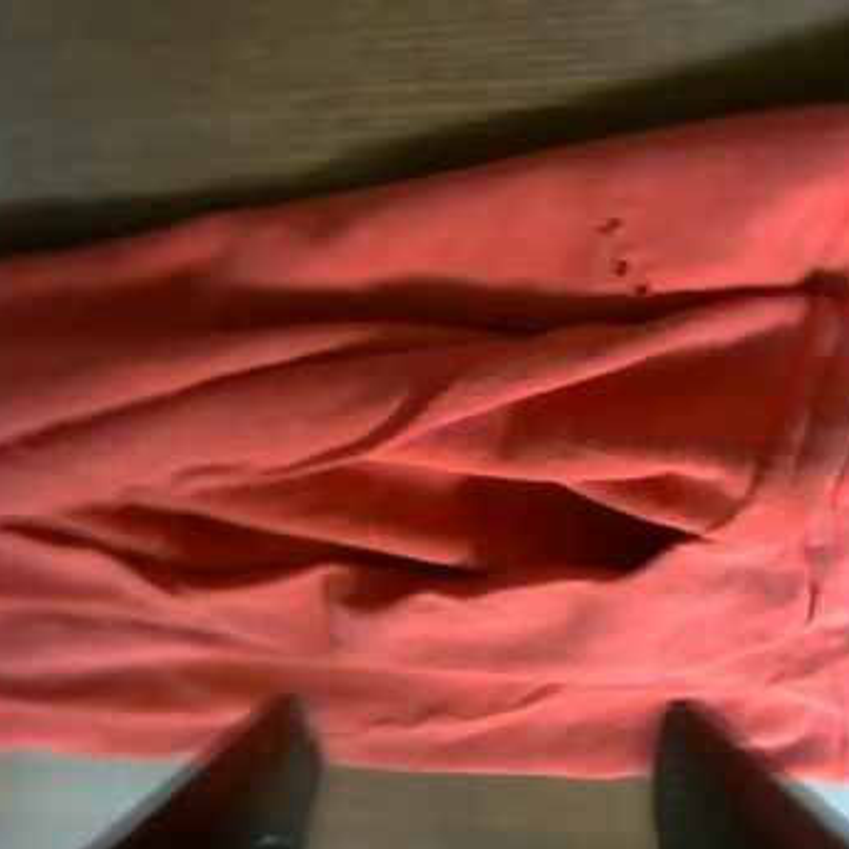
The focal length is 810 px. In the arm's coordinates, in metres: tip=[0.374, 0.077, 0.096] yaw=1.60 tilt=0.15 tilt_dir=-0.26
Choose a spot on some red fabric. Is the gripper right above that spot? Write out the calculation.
Red fabric: pixel (464, 454)
Going straight down, the gripper lands at: (499, 403)
Offset right in the picture ≈ -0.007 m
Offset up in the picture ≈ -0.014 m
Picture right, in the arm's axes = (cos(yaw), sin(yaw)) = (cos(1.60), sin(1.60)) = (-0.029, 1.000)
Picture up, in the arm's axes = (-sin(yaw), cos(yaw)) = (-1.000, -0.029)
Move = offset right × picture right + offset up × picture up = -0.007 × (-0.029, 1.000) + (-0.014) × (-1.000, -0.029) = (0.014, -0.007) m
Target = tip + move = (0.374, 0.077) + (0.014, -0.007) = (0.388, 0.070) m
Length of the move = √(0.014² + (-0.007)²) = 0.016 m
Lined up (within 0.02 m)? 0.016 < 0.02, so yes
